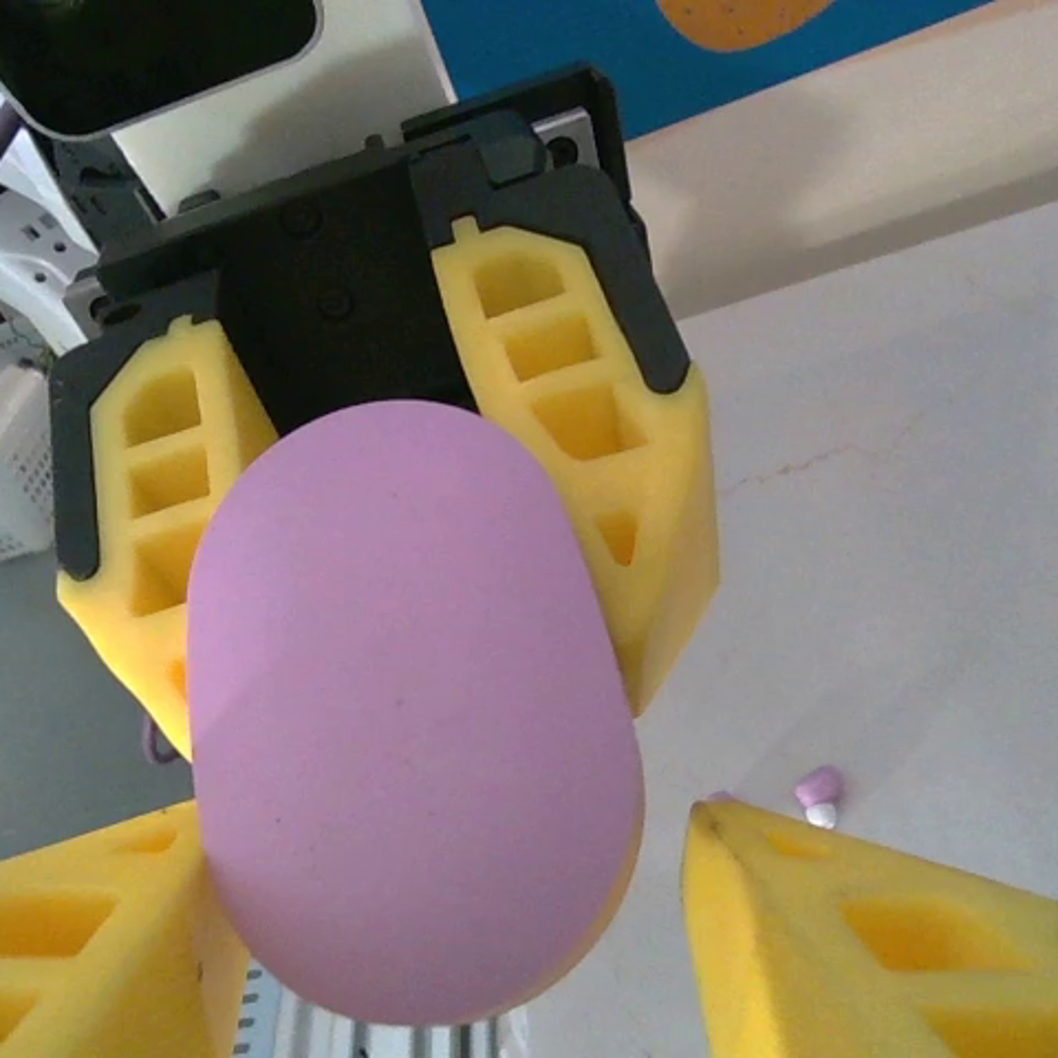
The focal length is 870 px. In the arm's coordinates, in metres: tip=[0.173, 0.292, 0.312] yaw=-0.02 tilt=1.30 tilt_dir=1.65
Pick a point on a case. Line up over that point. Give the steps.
Case: pixel (413, 706)
Going straight down, the gripper lands at: (475, 839)
Gap right in the image ≈ 0.004 m
Gap up in the image ≈ -0.001 m
Image right, in the arm's axes = (cos(yaw), sin(yaw)) = (cos(-0.02), sin(-0.02)) = (1.000, -0.020)
Image up, in the arm's axes = (-sin(yaw), cos(yaw)) = (0.020, 1.000)
Move = gap right × image right + gap up × image up = 0.004 × (1.000, -0.020) + (-0.001) × (0.020, 1.000) = (0.004, -0.001) m
Target = tip + move = (0.173, 0.292) + (0.004, -0.001) = (0.177, 0.291) m
Distance to move = √(0.004² + (-0.001)²) = 0.004 m
Lined up before the move (within 0.02 m)? 0.004 < 0.02, so yes
